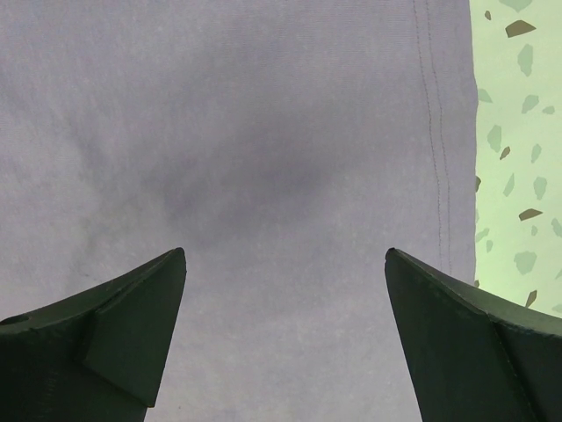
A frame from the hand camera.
Counting only the direction the gripper points, the fabric at x=285, y=140 is ahead of the jaw tips by 0.067 m.
